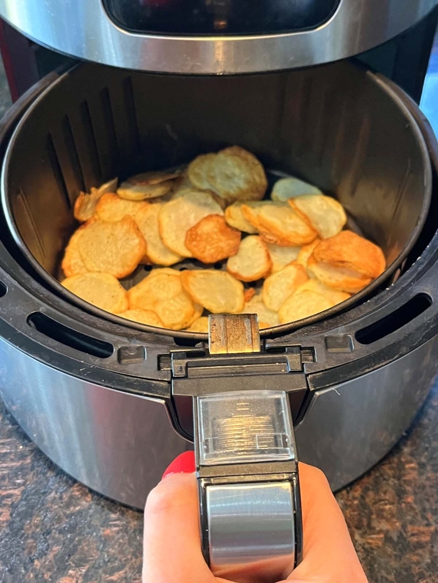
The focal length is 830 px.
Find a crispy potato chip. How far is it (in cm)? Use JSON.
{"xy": [230, 174], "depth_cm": 54.6}
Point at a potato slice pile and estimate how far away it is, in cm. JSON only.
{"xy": [220, 239], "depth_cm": 52.9}
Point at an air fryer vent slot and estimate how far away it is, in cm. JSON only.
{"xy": [69, 336], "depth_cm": 37.9}
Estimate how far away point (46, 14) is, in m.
0.40
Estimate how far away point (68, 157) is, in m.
0.50
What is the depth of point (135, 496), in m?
0.43
